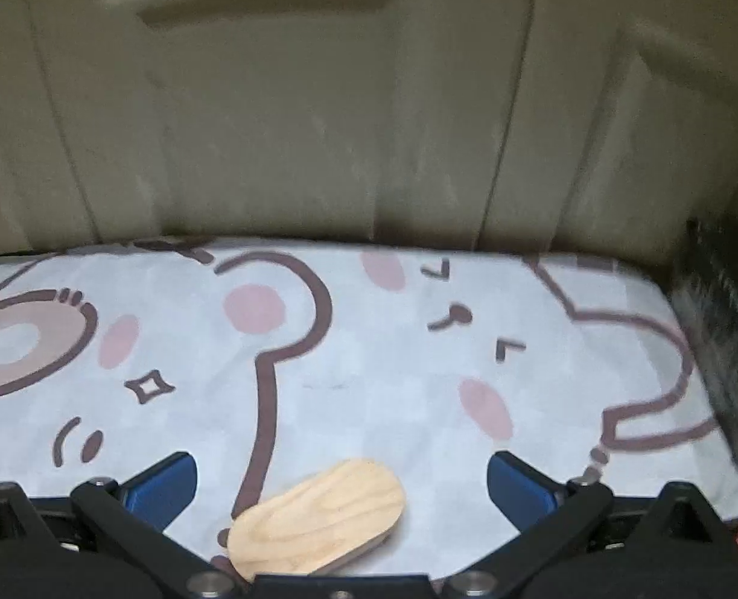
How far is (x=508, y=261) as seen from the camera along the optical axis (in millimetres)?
367

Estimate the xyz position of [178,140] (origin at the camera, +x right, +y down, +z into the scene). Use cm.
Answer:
(-13.8, -12.2, 30.0)

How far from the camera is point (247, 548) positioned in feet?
0.56

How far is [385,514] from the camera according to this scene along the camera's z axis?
19.7 centimetres

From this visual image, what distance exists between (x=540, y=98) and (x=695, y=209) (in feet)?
0.65

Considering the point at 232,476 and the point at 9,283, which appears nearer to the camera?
the point at 232,476

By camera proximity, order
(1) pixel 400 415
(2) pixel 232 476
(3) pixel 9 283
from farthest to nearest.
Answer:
(3) pixel 9 283
(1) pixel 400 415
(2) pixel 232 476

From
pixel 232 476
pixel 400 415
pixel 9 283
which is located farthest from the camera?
pixel 9 283

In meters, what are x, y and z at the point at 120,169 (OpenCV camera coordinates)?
(-0.196, -0.109, 0.313)

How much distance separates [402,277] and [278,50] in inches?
7.36

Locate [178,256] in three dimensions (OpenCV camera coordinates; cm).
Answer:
(-15.3, -3.7, 34.3)

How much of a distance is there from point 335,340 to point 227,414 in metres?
0.09

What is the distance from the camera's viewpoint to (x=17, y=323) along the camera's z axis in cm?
29.4

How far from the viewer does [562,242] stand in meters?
0.38

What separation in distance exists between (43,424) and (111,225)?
19.0cm

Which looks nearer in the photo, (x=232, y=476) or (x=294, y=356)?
(x=232, y=476)

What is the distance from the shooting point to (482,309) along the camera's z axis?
0.33 meters

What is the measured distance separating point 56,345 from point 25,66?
8.71 inches

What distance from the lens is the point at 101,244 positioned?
1.194 feet

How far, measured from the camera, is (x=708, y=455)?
248mm

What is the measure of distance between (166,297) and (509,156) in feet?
0.91

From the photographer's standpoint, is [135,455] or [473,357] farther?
[473,357]

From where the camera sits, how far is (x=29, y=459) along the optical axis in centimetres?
21.5
